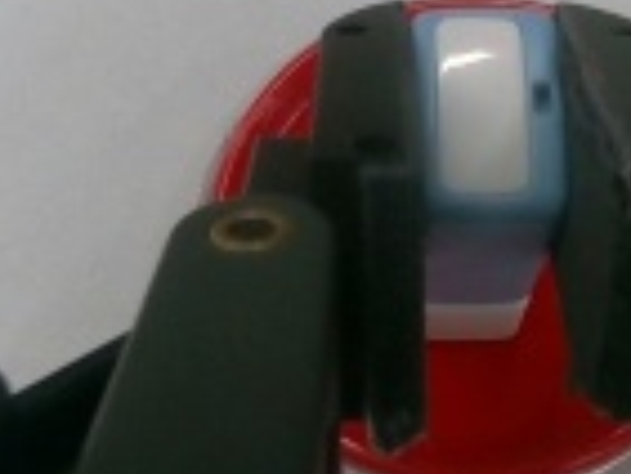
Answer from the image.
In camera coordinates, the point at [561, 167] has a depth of 3.9in.
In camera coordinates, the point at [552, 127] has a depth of 4.0in.
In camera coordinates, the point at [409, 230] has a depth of 3.4in.
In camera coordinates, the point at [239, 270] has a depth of 3.0in.
